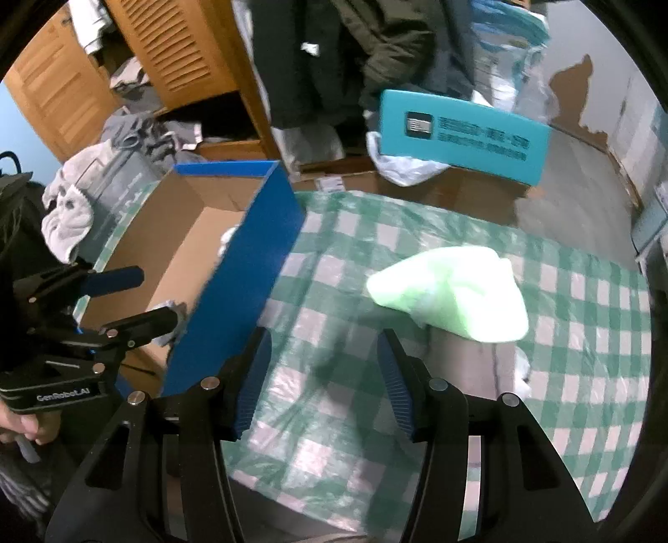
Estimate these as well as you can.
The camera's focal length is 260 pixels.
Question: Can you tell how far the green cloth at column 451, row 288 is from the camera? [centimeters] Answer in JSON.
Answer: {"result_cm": 23.4}

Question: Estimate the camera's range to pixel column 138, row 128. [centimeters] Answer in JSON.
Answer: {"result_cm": 65.4}

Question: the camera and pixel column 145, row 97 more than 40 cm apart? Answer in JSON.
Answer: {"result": true}

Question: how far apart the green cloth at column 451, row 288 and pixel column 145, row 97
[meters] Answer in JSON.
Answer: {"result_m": 1.292}

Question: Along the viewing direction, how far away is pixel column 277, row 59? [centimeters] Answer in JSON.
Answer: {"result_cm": 41.7}

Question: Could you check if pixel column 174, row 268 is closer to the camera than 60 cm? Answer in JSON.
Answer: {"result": true}

